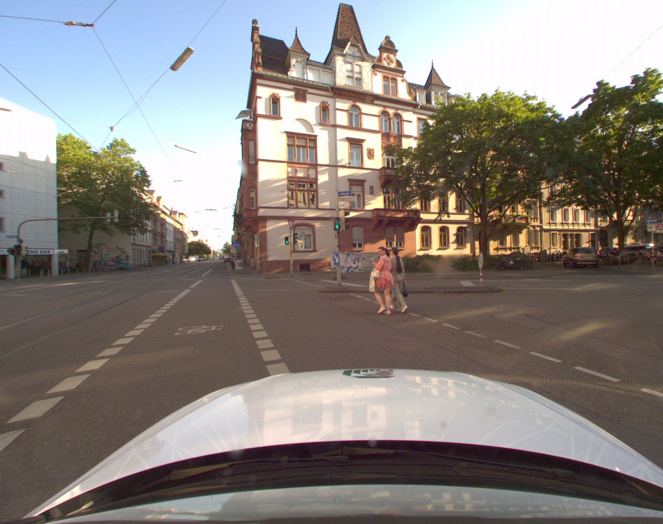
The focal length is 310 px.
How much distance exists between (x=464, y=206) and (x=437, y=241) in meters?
5.59

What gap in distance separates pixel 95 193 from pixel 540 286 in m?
54.0

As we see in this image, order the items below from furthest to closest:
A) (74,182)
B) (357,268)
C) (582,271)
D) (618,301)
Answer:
(74,182) > (357,268) > (582,271) > (618,301)

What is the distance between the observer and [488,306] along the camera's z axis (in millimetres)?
8275

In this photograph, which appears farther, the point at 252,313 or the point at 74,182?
the point at 74,182

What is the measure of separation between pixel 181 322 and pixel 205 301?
3.51 m

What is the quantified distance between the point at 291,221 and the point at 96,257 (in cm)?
4729

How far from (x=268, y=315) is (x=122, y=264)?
5780 centimetres

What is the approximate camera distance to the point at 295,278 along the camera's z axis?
22110mm

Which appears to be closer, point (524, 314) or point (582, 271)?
point (524, 314)

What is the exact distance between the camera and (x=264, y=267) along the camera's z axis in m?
27.2

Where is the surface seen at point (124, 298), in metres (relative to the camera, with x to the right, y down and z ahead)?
(-8.21, 1.42, 13.62)

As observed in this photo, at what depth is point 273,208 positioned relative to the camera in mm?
27547

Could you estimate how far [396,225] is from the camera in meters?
31.1

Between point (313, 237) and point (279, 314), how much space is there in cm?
2070

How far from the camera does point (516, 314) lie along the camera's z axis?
7.21m

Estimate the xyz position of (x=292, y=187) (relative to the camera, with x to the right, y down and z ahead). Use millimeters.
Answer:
(-3345, -6610, 28359)

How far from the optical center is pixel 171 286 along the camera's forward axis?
59.7 ft

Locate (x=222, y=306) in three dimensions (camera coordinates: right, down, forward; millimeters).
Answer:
(-3212, 1302, 9841)

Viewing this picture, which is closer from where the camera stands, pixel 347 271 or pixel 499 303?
pixel 499 303

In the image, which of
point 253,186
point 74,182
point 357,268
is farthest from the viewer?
point 74,182

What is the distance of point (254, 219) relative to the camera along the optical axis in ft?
93.6

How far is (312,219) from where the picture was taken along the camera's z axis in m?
28.5
